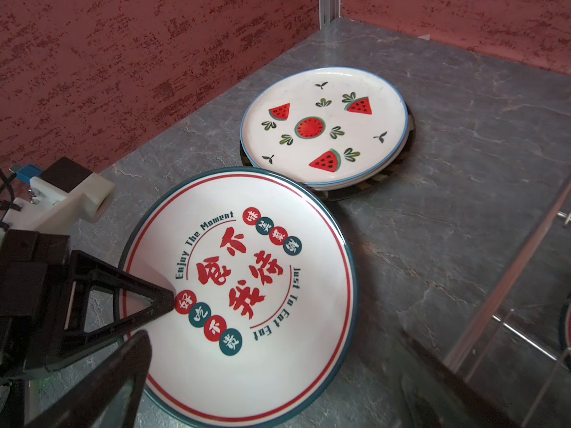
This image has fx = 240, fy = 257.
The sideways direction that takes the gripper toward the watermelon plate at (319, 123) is right.
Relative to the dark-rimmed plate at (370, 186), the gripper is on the left.
